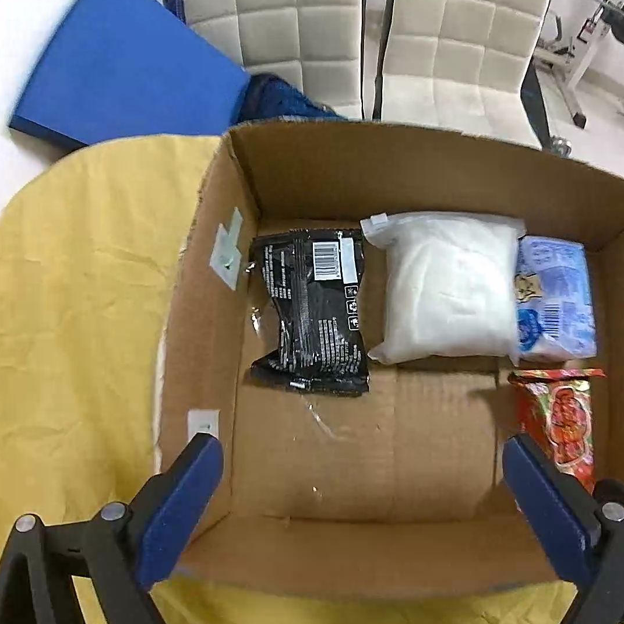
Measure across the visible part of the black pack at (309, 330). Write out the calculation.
Physical span: about 12.0 cm
Endpoints: (309, 229), (309, 392)
Span in pixels = 392 - 229 = 163 px
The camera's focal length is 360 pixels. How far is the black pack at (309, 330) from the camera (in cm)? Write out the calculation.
Depth = focal length * physical span / span in pixels = 360 * 12.0 / 163 = 26.5 cm
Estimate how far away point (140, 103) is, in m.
0.405
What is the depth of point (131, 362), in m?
0.256
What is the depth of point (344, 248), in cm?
25.6
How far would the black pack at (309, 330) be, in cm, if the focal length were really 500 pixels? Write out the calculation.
Depth = focal length * physical span / span in pixels = 500 * 12.0 / 163 = 36.8 cm
